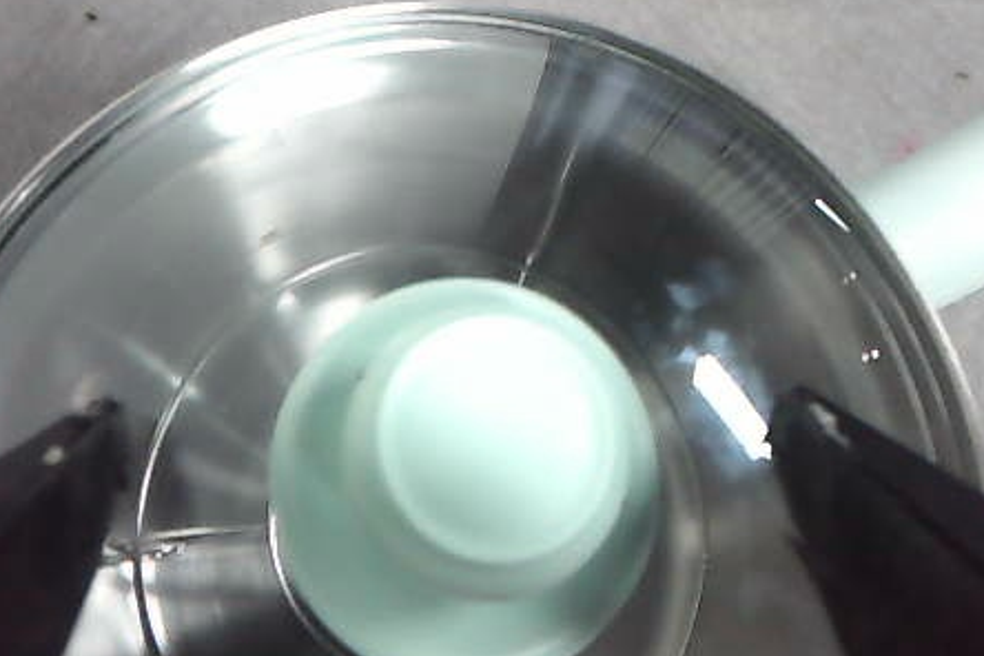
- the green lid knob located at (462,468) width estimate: 0.05 metres
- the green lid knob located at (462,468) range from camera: 0.10 metres
